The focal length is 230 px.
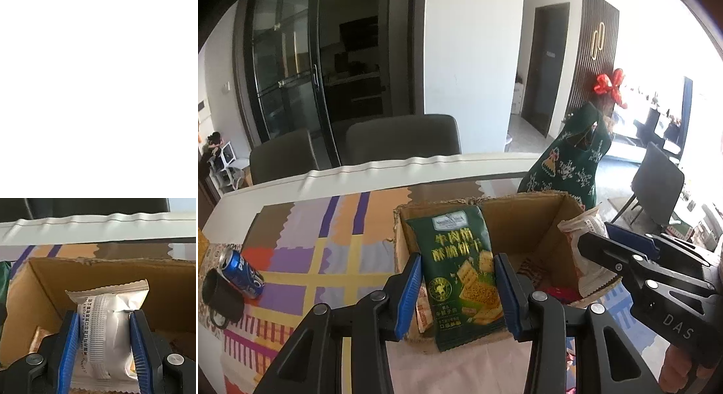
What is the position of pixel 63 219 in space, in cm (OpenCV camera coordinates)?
(-10.7, -23.5, 66.6)

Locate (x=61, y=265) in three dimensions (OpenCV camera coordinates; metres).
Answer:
(-0.045, -0.037, 0.275)

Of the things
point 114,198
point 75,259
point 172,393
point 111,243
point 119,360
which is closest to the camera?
point 172,393

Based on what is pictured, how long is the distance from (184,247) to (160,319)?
233 mm

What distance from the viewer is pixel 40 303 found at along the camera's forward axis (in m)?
0.321

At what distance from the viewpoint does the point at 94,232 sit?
581 mm

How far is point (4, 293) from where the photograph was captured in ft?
0.538

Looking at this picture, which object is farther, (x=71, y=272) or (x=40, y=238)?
(x=40, y=238)

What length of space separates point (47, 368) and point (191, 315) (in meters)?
0.249

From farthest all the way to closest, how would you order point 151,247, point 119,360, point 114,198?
1. point 114,198
2. point 151,247
3. point 119,360

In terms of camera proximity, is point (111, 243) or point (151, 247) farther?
point (111, 243)

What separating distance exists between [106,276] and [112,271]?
12mm

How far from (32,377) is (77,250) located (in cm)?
49.1

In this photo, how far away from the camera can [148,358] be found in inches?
3.18

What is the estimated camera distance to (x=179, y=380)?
0.070 m

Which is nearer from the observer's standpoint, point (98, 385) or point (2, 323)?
point (98, 385)

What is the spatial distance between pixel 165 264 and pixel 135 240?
30.5cm

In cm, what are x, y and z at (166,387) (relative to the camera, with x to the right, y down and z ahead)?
(2.3, 3.2, 7.0)

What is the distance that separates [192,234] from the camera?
489 mm

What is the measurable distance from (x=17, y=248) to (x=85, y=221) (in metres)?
0.216

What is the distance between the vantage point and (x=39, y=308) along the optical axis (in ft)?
1.052

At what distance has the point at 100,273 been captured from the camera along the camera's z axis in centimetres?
26.6

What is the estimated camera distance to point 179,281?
240mm
